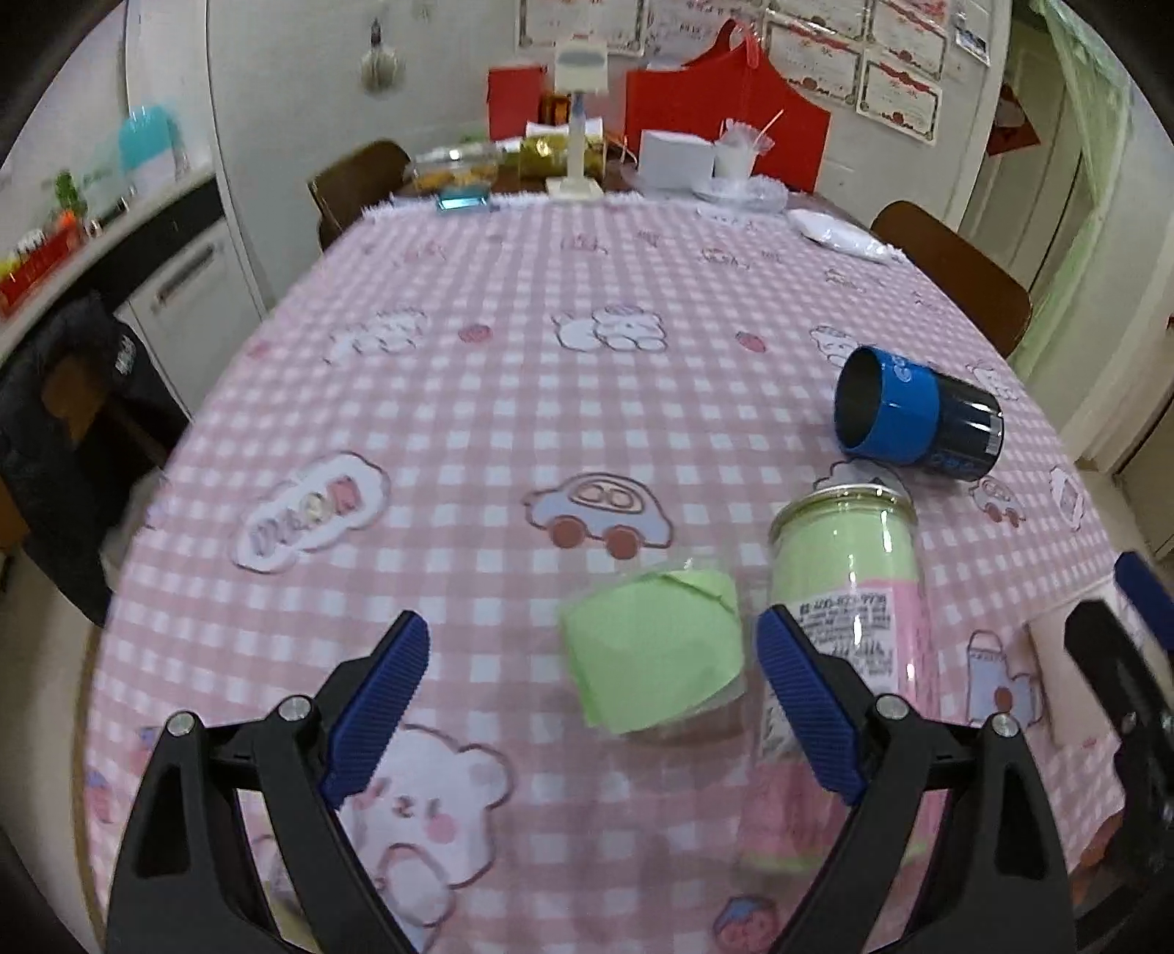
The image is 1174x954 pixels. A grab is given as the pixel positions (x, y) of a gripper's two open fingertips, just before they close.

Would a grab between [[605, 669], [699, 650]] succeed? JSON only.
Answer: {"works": false, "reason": "too_narrow"}

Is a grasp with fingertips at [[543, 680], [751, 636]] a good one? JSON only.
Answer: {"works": true}

